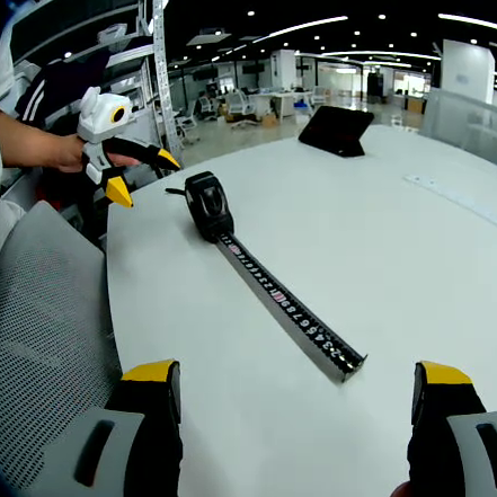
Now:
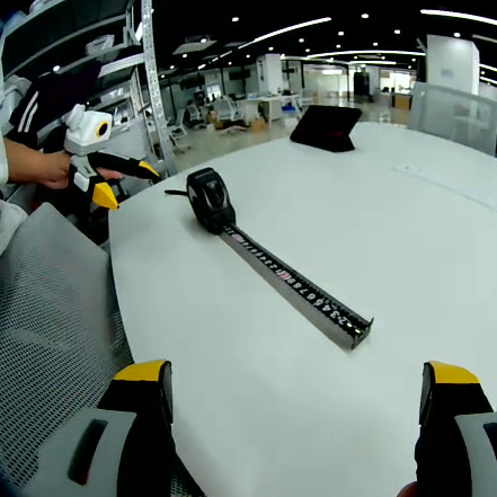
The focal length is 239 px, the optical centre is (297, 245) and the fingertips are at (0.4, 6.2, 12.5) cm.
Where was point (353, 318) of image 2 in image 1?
[347, 351]
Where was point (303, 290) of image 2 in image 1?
[297, 315]
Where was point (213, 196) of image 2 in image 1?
[210, 204]
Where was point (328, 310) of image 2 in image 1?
[321, 340]
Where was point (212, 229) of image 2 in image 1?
[209, 237]
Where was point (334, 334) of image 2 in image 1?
[325, 365]
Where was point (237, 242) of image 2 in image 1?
[233, 254]
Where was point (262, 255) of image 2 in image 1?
[257, 271]
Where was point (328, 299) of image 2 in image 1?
[322, 328]
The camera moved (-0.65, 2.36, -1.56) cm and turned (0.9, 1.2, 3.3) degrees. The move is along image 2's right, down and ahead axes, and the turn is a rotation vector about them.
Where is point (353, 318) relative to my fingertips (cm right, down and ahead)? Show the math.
In image 1: (347, 351)
Lens distortion: too large to triangulate
Depth by eye ≈ 19.4 cm
Right of the camera ≈ 4.8 cm
Down from the camera ≈ 6.3 cm
From the fingertips = (right, down, depth) - fingertips = (4.8, 6.3, 19.4) - (0.4, 6.2, 12.5) = (4.4, 0.1, 6.9) cm
Is that point where the fingertips would close? no
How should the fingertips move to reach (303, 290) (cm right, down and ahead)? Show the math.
In image 1: (297, 315)
Lens distortion: small
Corrected for the turn = (297, 315) rotated by (-0.9, -1.2, -3.3) degrees = (296, 319)
Disparity in y = 319 - 290 = 29 px
Pixels from centre = 319 - 245 = 74 px
Depth = (focal length · move down - pixels from centre · move ahead) / disparity = (239 · 2.36 - 74 · (-1.56)) / 29 = (564.04 - (-115.44)) / 29 = 679.48 / 29 = 23.4 cm
Right of the camera = (x - centre x) · depth / focal length = (303 - 297) · 23.4 / 239 = 0.6 cm
Down from the camera = (y - centre y) · depth / focal length = (290 - 245) · 23.4 / 239 = 4.4 cm
From the fingertips = (right, down, depth) - fingertips = (0.6, 4.4, 23.4) - (0.4, 6.2, 12.5) = (0.2, -1.8, 10.9) cm
Is that point where the fingertips would close? no
